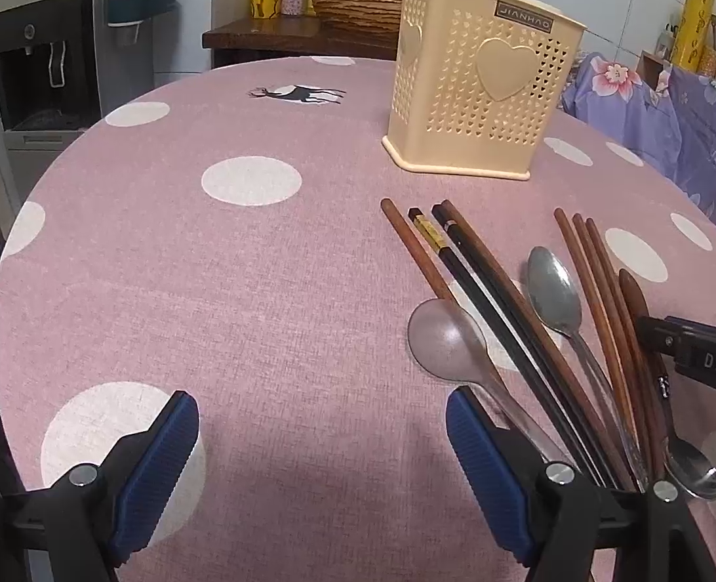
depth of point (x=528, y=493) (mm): 69
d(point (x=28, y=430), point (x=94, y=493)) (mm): 101
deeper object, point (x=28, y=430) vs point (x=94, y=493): point (x=28, y=430)
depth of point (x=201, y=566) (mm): 102
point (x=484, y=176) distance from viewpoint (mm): 321
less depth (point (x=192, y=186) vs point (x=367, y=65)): point (x=192, y=186)
